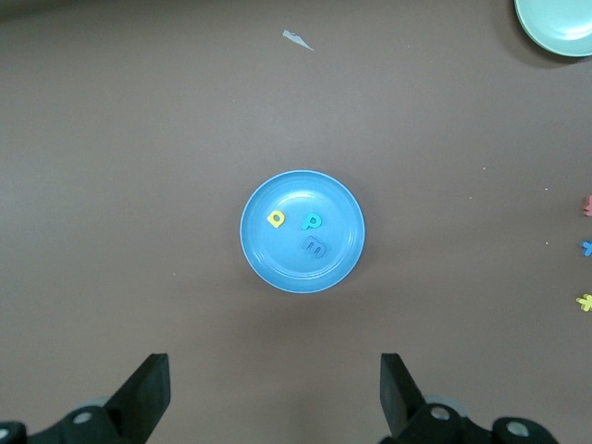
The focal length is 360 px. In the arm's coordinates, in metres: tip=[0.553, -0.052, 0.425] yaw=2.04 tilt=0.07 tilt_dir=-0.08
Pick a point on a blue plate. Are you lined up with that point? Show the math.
Blue plate: pixel (302, 231)
Spot straight below the gripper: (302, 225)
Error right in the image: about 0.001 m
Error up in the image: about -0.011 m
Image right, in the arm's axes = (cos(yaw), sin(yaw)) = (cos(2.04), sin(2.04)) = (-0.452, 0.892)
Image up, in the arm's axes = (-sin(yaw), cos(yaw)) = (-0.892, -0.452)
Move = error right * image right + error up * image up = 0.001 * (-0.452, 0.892) + (-0.011) * (-0.892, -0.452) = (0.009, 0.006) m
New position = tip + move = (0.553, -0.052) + (0.009, 0.006) = (0.562, -0.046) m
Distance to move = sqrt(0.009^2 + 0.006^2) = 0.011 m
Lined up (within 0.02 m)? 0.011 < 0.02, so yes
